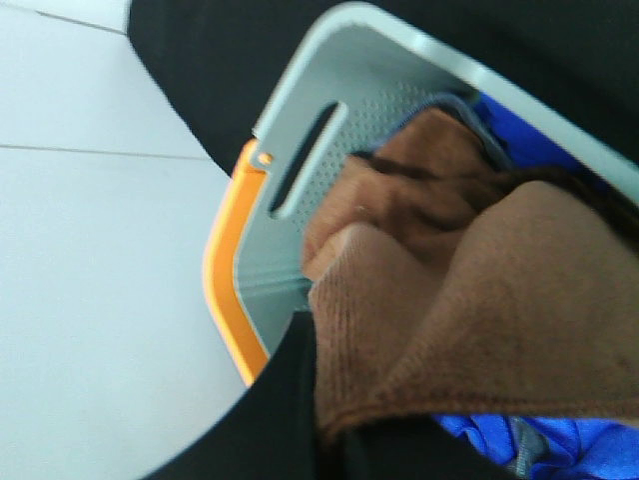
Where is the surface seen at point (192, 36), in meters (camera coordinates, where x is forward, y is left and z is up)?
(0.707, 0.179, 0.259)

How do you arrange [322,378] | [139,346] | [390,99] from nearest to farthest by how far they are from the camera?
1. [322,378]
2. [390,99]
3. [139,346]

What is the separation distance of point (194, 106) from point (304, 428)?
2.346 feet

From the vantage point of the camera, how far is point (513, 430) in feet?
1.225

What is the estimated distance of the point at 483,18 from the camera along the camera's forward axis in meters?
0.407

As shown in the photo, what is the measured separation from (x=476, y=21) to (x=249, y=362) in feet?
1.112

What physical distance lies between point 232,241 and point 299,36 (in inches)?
10.10

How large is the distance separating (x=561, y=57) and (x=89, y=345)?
531 millimetres

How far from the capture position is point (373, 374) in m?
0.087

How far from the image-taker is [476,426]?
0.395 metres

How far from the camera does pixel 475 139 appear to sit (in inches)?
14.90

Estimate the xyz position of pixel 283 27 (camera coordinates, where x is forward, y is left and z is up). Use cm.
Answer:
(56.2, 3.9, 21.6)

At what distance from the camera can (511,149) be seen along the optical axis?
373 mm

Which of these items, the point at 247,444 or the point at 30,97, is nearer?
the point at 247,444

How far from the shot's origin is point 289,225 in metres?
0.432

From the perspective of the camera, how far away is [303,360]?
92 mm

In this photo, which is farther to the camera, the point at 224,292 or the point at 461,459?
the point at 224,292

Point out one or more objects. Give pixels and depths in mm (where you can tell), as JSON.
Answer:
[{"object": "grey perforated basket", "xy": [300, 111], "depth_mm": 331}, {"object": "towel", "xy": [479, 291]}]
